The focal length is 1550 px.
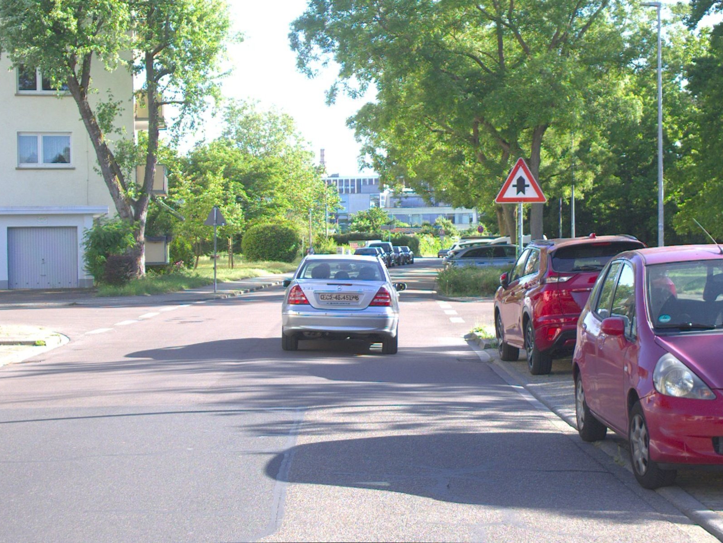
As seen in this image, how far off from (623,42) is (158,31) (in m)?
16.6

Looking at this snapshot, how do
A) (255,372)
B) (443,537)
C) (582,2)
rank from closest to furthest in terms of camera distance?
(443,537) < (255,372) < (582,2)

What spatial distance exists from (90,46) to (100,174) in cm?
756

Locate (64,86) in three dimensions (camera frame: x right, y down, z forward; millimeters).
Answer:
(-12287, -7609, 63879)

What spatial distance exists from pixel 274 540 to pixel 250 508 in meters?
0.99

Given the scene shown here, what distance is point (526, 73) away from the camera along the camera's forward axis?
47602mm

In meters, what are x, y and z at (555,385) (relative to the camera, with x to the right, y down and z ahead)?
(2.25, 1.31, 18.00)

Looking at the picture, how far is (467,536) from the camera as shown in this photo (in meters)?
8.29

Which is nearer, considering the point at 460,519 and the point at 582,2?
the point at 460,519

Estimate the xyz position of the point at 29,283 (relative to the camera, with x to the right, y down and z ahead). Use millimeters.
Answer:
(-11387, 406, 52919)

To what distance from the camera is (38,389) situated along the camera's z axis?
17.6 metres

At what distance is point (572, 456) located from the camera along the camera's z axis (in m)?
11.7

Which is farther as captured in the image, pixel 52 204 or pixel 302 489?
pixel 52 204

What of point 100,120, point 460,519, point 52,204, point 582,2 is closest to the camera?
point 460,519

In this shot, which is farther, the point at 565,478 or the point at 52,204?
the point at 52,204

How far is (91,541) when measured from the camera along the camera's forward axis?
8.16 m

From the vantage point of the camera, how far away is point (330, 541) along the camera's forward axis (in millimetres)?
8210

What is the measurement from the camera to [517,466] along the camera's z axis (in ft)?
36.5

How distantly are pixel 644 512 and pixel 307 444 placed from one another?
367 centimetres

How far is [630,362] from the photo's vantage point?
10575mm

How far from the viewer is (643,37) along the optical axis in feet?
178

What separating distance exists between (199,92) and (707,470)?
48777 millimetres

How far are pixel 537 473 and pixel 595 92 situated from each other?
3934cm
